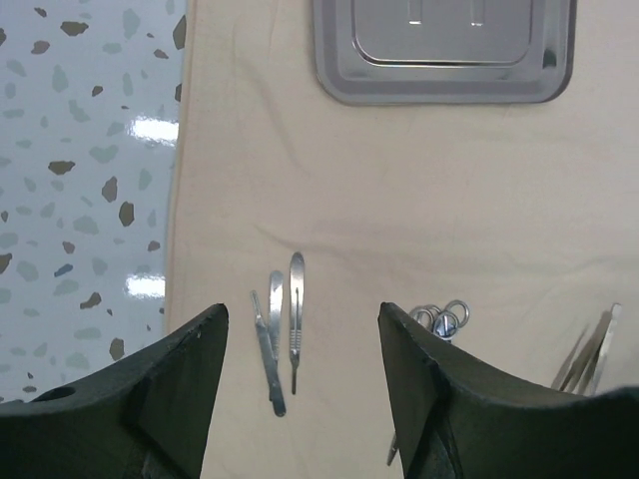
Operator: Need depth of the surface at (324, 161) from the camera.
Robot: 13.5 in
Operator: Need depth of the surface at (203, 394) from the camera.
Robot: 4.5 in
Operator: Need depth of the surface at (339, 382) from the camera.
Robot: 14.8 in
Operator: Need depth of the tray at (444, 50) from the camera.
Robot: 13.6 in
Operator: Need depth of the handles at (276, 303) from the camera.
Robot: 14.0 in
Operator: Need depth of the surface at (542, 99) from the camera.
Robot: 14.5 in
